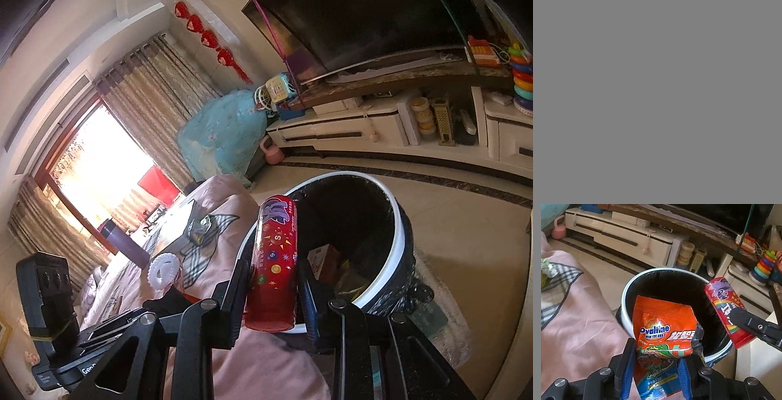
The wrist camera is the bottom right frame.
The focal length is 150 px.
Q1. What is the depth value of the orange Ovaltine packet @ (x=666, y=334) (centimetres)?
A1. 11.2cm or so.

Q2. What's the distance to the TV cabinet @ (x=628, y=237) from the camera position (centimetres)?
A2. 105.1cm, roughly.

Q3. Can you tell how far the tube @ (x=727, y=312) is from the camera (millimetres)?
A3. Maybe 165mm.

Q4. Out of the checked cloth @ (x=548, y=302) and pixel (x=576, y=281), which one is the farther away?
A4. I'd go with pixel (x=576, y=281).

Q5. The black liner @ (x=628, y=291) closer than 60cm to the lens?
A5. yes

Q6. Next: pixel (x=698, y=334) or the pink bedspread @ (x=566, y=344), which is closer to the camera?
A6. Pixel (x=698, y=334), by the look of it.

